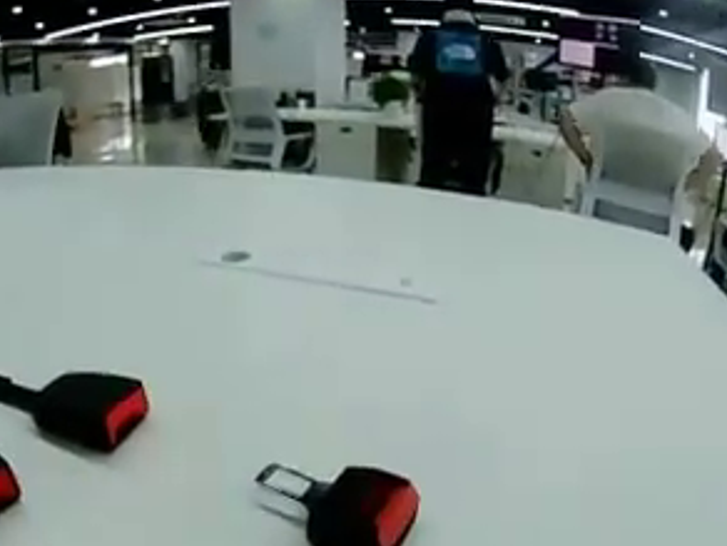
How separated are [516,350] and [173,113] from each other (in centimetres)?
602.4

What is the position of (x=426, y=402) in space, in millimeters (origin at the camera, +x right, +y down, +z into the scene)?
(50, 95, 386)

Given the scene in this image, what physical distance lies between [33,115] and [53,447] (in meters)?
1.65

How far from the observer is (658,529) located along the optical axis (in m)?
0.27

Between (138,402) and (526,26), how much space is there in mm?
6277

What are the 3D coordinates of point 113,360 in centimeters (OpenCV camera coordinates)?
(-20.7, 7.0, 40.0)

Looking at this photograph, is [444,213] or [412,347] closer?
[412,347]

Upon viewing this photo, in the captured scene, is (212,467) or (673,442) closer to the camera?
(212,467)

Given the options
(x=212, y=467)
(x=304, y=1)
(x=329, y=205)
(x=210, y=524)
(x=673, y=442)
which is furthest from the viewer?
(x=304, y=1)

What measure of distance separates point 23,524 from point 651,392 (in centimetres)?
50.4

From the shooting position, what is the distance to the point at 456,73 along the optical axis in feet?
9.04

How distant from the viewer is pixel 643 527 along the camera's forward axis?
273 millimetres

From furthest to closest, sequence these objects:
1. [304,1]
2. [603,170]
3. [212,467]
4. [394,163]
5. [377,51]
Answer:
[377,51] → [304,1] → [394,163] → [603,170] → [212,467]

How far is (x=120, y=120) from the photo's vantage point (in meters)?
5.66

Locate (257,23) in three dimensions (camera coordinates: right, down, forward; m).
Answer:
(-0.912, -2.512, 4.793)

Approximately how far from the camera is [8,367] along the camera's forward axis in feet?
1.21

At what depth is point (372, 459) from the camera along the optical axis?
318mm

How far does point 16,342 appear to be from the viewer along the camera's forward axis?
41.1cm

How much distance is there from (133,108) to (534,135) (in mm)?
4630

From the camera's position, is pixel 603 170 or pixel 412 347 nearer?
pixel 412 347

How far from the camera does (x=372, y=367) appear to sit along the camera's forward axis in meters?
0.43

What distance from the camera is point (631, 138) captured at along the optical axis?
226.3 cm

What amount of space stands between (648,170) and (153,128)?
5.05 meters
